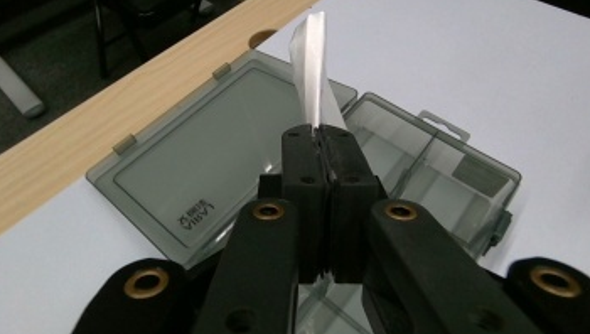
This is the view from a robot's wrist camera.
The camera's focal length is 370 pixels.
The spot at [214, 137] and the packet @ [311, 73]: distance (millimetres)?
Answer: 209 millimetres
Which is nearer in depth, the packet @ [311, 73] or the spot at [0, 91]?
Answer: the packet @ [311, 73]
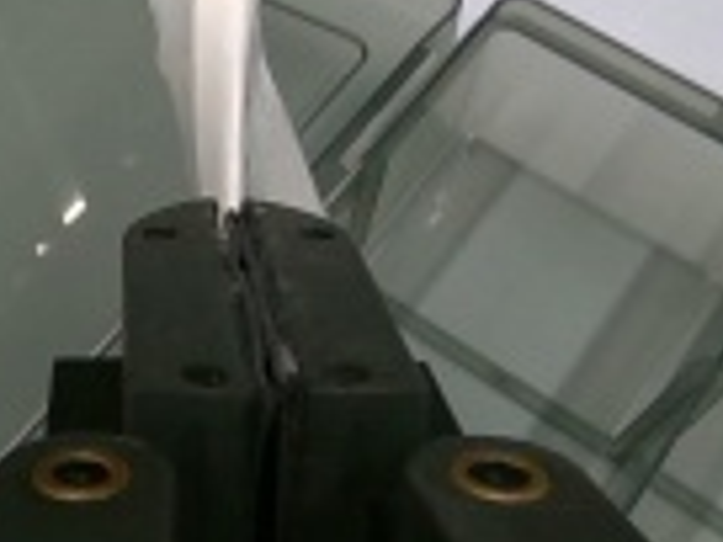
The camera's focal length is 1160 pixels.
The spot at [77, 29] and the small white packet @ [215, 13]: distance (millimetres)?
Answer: 138 millimetres
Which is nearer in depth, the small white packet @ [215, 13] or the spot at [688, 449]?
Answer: the small white packet @ [215, 13]
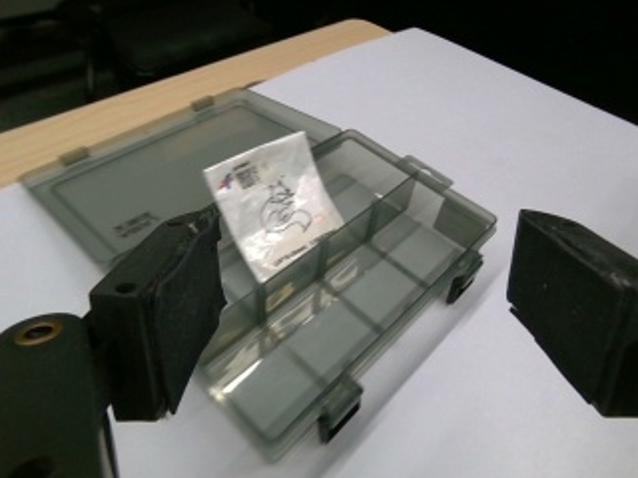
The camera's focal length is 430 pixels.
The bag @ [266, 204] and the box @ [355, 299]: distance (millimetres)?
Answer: 84 millimetres
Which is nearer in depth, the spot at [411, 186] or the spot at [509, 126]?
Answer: the spot at [411, 186]
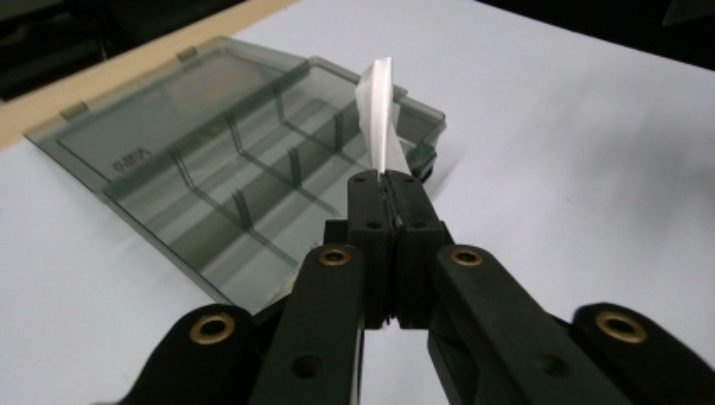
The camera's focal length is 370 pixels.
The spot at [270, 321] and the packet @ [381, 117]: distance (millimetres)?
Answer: 73 millimetres
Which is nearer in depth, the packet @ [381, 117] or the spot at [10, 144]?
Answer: the packet @ [381, 117]
